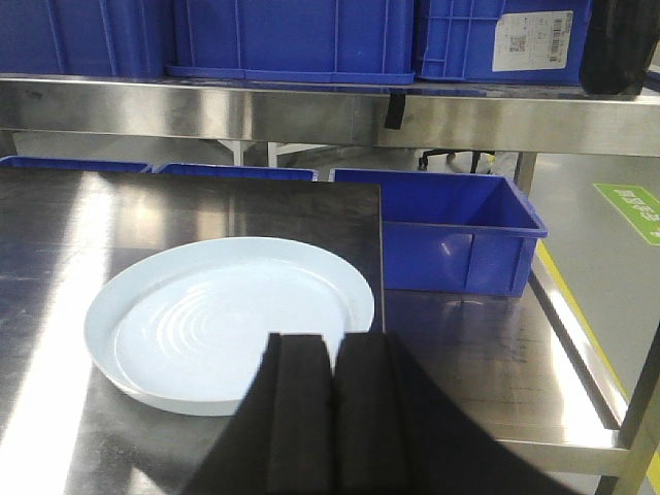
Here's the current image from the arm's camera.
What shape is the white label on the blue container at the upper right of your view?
The label is roughly rectangular.
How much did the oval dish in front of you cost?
Can't tell from the photo.
What's the depth to the table @ (93, 206) (cm)? Leave out the unit.
51.9
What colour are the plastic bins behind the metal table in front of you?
They're blue.
